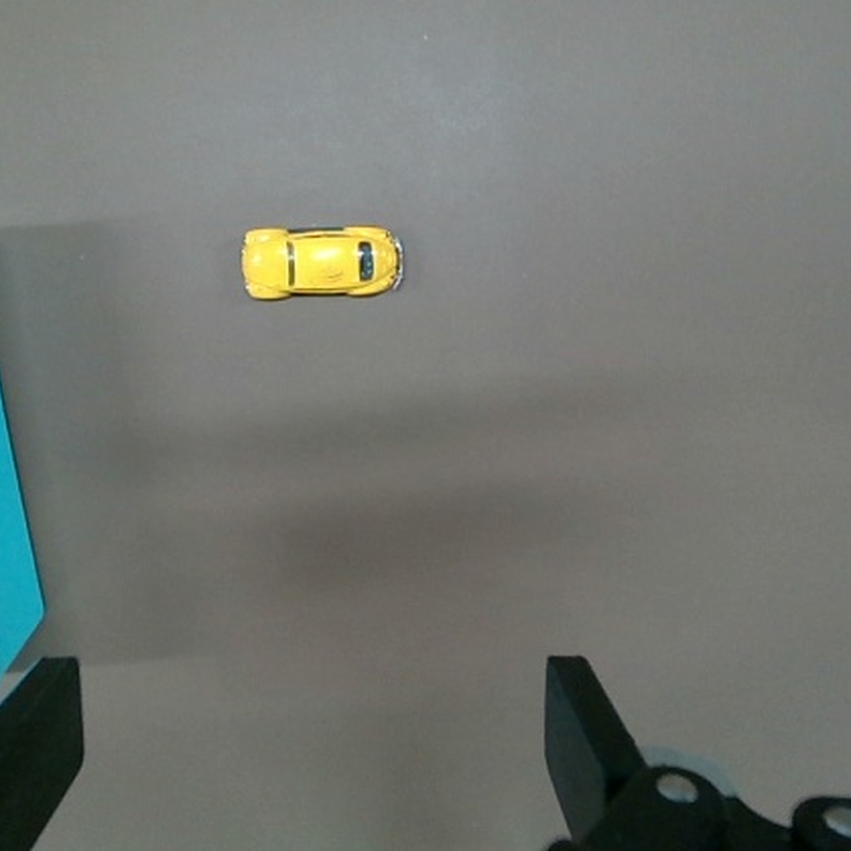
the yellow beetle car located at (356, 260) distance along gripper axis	36.7 centimeters
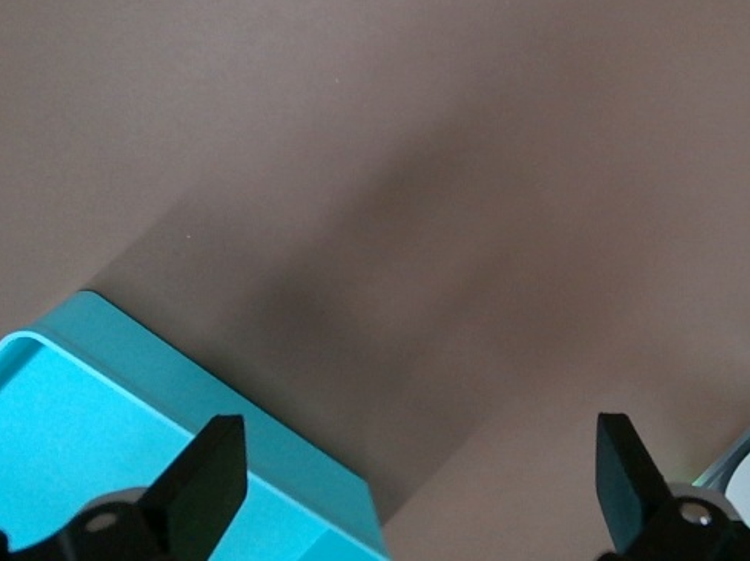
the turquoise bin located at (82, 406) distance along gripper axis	29.0 centimeters
